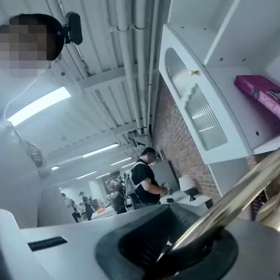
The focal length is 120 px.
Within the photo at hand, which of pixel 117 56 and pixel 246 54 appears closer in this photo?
pixel 246 54

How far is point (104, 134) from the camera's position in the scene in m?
3.602

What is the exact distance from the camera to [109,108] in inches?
107.32

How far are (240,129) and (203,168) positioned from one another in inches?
44.05

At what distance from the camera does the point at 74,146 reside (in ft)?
11.480

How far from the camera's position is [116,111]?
115.05 inches

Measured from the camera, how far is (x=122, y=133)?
3.577 meters

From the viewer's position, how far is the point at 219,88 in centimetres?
29.6

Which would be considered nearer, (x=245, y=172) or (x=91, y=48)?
(x=245, y=172)

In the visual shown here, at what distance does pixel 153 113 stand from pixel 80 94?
5.380 feet

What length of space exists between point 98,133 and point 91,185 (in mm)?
1652

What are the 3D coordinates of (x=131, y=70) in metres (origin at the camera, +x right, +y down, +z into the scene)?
(-0.139, -0.883, 1.414)

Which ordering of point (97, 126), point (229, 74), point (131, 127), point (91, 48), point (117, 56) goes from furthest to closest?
1. point (131, 127)
2. point (97, 126)
3. point (117, 56)
4. point (91, 48)
5. point (229, 74)

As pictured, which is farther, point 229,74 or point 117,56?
point 117,56

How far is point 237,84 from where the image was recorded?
284 millimetres

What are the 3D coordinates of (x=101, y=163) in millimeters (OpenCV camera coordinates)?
(-1236, 741, 3724)

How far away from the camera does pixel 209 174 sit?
1101 mm

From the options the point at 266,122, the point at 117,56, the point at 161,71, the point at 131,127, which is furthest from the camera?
the point at 131,127

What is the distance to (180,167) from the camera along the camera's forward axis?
6.917ft

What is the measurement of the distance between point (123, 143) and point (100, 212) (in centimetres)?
215.5

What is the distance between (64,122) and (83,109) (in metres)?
0.596

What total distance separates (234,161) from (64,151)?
4084 mm

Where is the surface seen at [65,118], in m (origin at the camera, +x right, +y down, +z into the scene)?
(-1.650, -0.461, 2.502)
